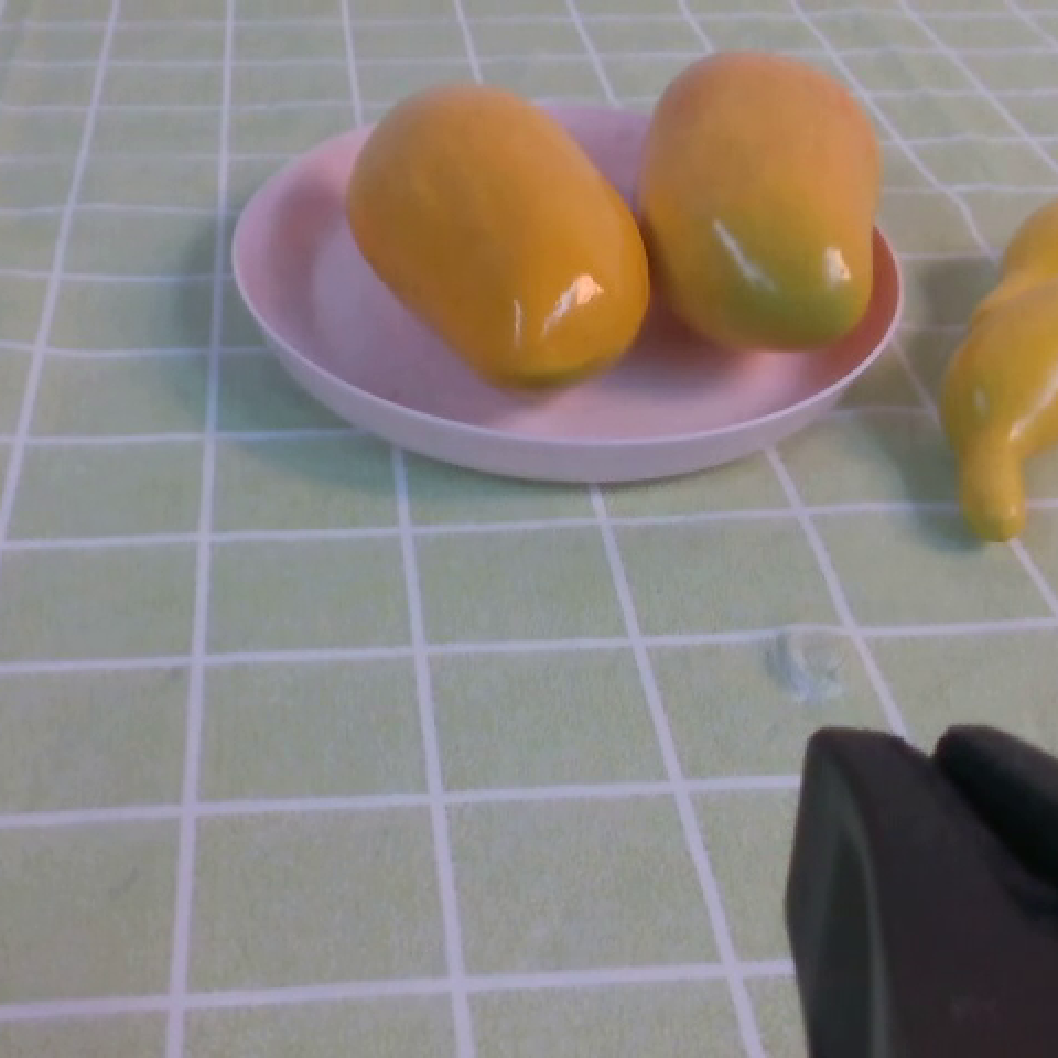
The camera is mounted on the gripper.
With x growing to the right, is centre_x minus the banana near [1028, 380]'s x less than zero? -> yes
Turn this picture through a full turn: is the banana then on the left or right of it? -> right
